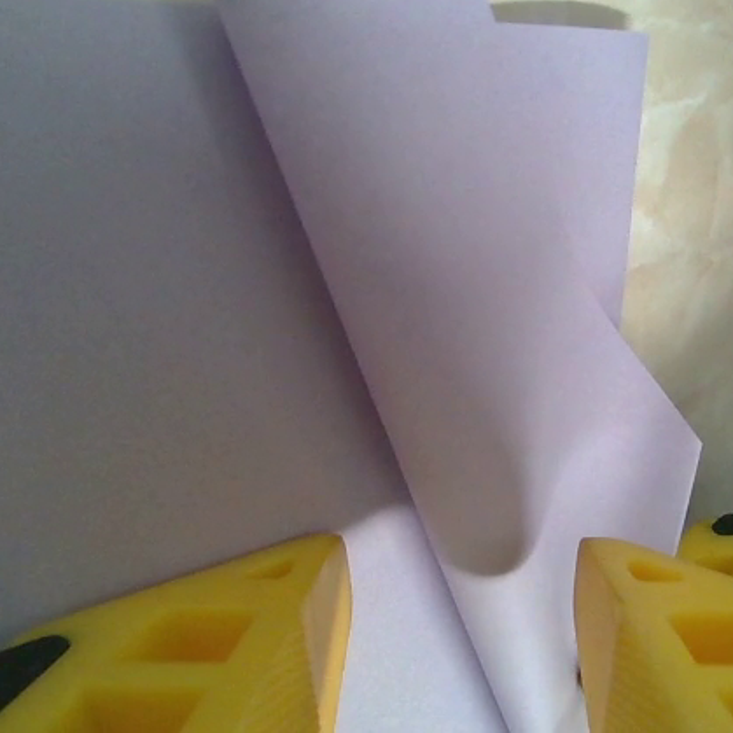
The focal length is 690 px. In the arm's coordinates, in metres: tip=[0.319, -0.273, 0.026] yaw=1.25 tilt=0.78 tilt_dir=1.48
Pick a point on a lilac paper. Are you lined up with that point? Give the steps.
Lilac paper: pixel (417, 121)
Where the gripper would land if it went straight down: (423, 546)
Offset right in the picture ≈ -0.001 m
Offset up in the picture ≈ 0.059 m
Picture right, in the arm's axes = (cos(yaw), sin(yaw)) = (cos(1.25), sin(1.25)) = (0.315, 0.949)
Picture up, in the arm's axes = (-sin(yaw), cos(yaw)) = (-0.949, 0.315)
Move = offset right × picture right + offset up × picture up = -0.001 × (0.315, 0.949) + 0.059 × (-0.949, 0.315) = (-0.056, 0.018) m
New position = tip + move = (0.319, -0.273) + (-0.056, 0.018) = (0.263, -0.255) m
Distance to move = √((-0.056)² + 0.018²) = 0.059 m
Lined up (within 0.02 m)? 0.059 ≥ 0.02, so no
